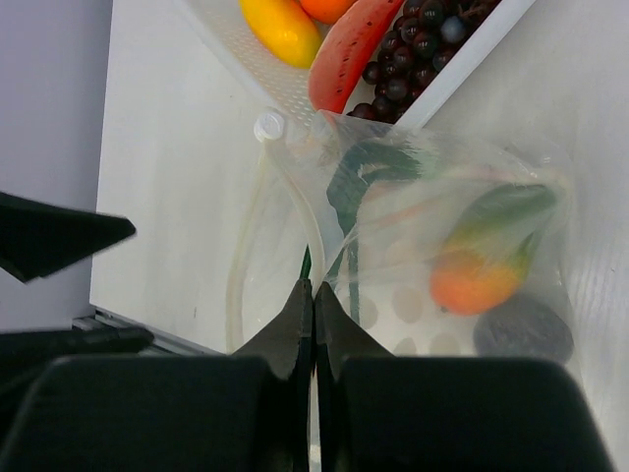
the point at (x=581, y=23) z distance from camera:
12 in
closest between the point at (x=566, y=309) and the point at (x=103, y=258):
The point at (x=566, y=309)
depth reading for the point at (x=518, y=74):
13 in
